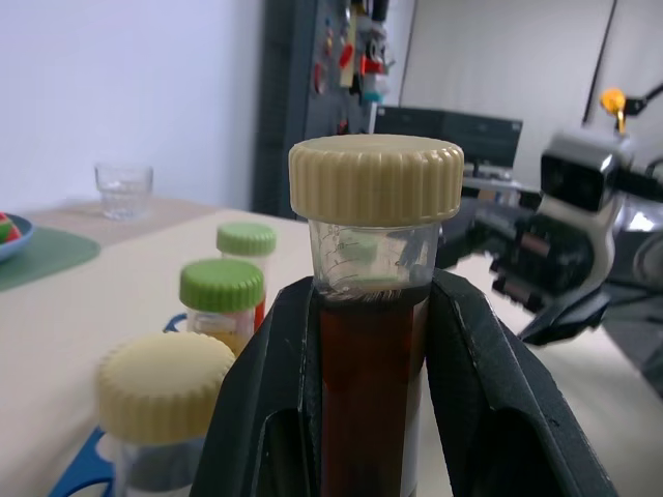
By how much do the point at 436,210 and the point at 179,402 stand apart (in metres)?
0.079

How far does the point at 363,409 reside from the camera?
8.5 cm

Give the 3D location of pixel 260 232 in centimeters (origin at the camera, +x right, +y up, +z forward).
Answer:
(-4.5, 1.1, 25.2)

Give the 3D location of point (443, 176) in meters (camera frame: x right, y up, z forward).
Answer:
(0.020, 0.013, 0.072)

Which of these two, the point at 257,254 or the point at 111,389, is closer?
the point at 111,389

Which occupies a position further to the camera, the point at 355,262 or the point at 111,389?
the point at 111,389

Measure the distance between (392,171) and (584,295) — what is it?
213 mm

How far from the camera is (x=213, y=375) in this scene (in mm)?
110

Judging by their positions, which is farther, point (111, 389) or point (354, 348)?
point (111, 389)

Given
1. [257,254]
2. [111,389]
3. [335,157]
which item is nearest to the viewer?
[335,157]

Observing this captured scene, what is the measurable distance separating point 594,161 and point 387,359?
0.221m

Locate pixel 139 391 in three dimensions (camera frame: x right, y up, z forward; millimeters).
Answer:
(-49, -35, 101)

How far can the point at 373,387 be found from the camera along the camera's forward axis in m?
0.083

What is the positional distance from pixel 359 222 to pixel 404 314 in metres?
0.022

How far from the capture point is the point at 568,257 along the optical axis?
0.253m

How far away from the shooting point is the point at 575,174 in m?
0.247

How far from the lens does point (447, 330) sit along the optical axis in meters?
0.076

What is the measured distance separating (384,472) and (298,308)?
4.5cm

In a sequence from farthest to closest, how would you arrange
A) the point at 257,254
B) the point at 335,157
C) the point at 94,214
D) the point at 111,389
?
the point at 94,214, the point at 257,254, the point at 111,389, the point at 335,157

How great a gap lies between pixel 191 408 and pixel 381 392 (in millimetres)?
51

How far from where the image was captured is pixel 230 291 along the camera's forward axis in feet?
0.570

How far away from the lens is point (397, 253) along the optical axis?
2.97 inches

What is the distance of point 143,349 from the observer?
116mm
